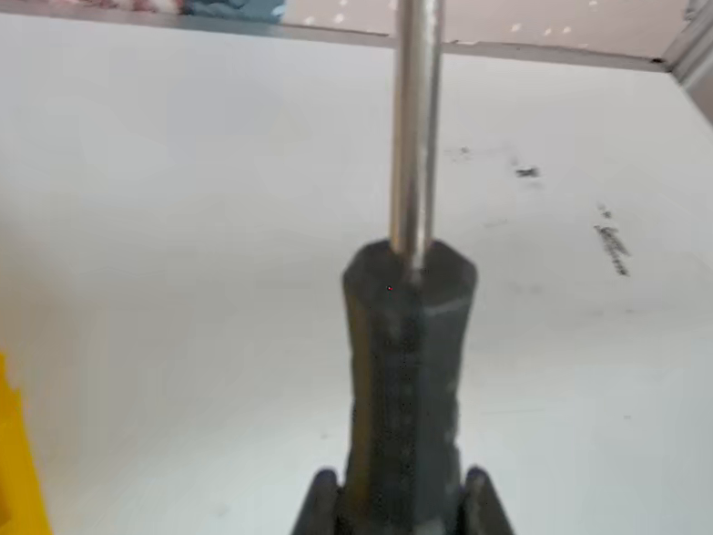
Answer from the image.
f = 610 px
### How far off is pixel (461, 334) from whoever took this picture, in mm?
I'd say 76 mm.

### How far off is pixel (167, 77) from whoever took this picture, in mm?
I'd say 429 mm.

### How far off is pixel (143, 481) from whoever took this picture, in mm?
I'd say 305 mm.

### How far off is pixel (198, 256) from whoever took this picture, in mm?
I'd say 370 mm.

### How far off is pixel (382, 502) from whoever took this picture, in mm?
I'd say 79 mm.

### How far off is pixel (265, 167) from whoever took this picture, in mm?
I'd say 421 mm.

